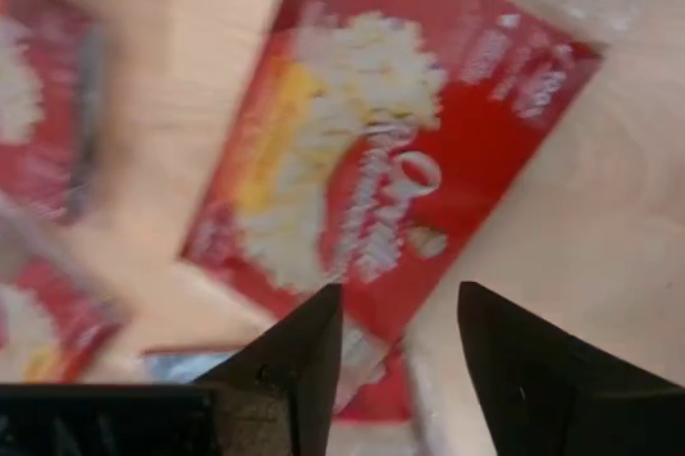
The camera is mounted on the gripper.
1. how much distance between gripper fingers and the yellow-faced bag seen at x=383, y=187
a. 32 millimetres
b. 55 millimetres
b
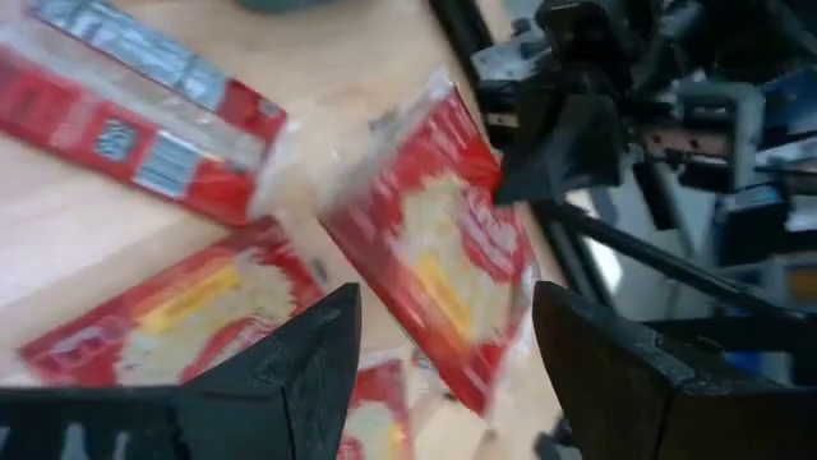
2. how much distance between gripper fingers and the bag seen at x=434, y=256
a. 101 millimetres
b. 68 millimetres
a
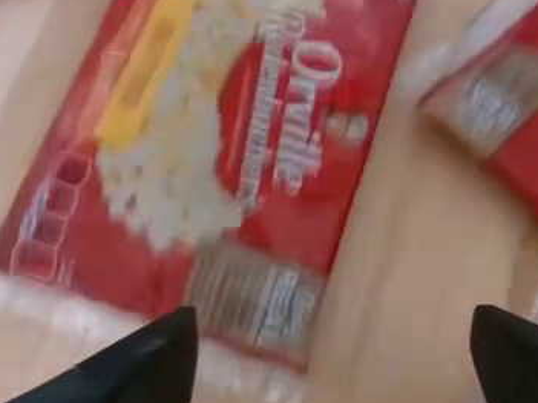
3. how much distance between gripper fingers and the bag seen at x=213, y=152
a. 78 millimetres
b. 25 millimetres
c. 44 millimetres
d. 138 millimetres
a
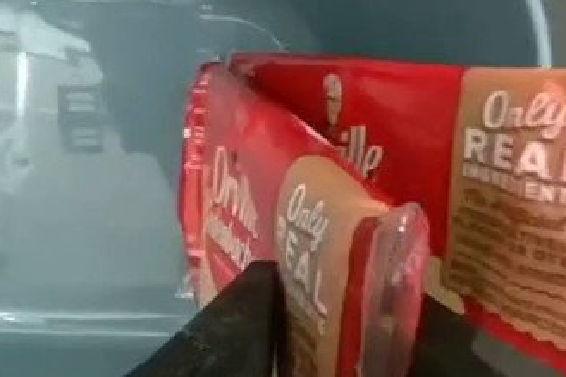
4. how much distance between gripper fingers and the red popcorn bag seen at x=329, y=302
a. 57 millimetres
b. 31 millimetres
b
